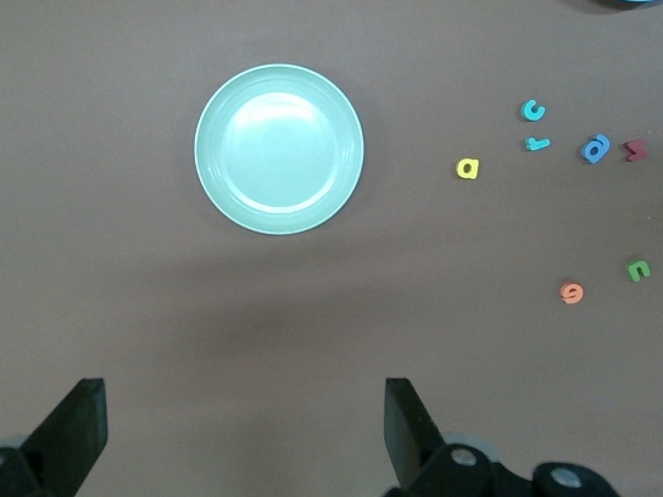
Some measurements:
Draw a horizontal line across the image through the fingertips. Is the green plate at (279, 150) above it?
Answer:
yes
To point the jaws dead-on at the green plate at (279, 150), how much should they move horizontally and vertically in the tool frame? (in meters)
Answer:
0.013 m right and 0.098 m up
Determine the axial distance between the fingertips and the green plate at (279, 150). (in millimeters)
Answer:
416 mm
